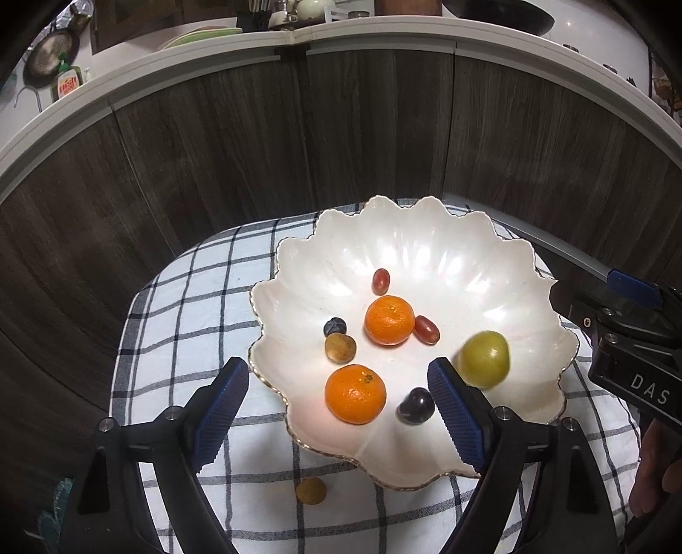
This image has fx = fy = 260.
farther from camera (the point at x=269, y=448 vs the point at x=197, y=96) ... the point at x=197, y=96
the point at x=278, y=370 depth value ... 7.2 inches
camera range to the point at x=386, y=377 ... 8.5 inches
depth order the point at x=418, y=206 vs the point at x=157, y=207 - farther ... the point at x=157, y=207
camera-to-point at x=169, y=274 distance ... 13.1 inches
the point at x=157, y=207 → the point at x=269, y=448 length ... 17.9 inches
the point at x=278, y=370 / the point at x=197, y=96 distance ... 19.9 inches
